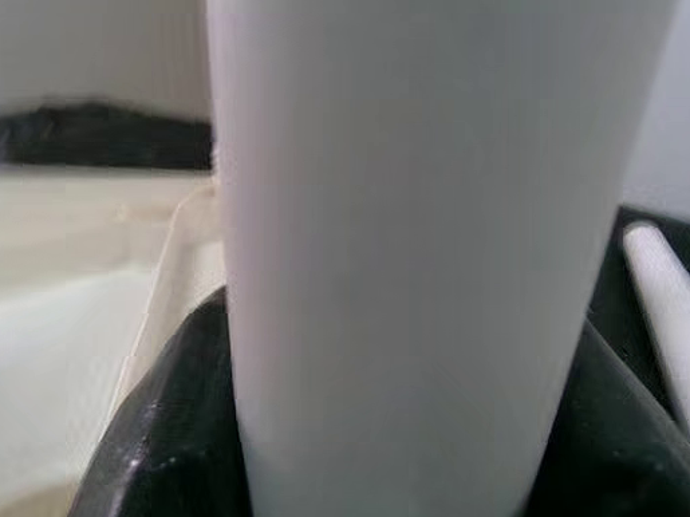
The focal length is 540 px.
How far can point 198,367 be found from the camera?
2.46 inches

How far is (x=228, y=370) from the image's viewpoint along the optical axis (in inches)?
2.49

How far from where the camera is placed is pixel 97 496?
0.055 m

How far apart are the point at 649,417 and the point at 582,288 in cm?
1.6

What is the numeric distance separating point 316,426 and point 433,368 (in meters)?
0.013

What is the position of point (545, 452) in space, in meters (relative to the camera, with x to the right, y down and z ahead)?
(0.022, 0.021, 0.061)

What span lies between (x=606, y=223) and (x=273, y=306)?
3.6 cm

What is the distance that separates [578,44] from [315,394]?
1.59 inches

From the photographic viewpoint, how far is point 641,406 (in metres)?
0.060

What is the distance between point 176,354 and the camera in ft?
0.213

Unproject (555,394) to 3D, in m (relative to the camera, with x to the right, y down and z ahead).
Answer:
(0.022, 0.014, 0.059)

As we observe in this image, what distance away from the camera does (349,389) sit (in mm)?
53

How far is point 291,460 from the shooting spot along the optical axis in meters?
0.058

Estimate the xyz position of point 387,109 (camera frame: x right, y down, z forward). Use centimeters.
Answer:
(0.4, -1.3, 4.8)

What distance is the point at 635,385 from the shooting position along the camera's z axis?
0.063m

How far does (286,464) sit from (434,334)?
22mm

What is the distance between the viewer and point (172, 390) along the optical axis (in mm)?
59
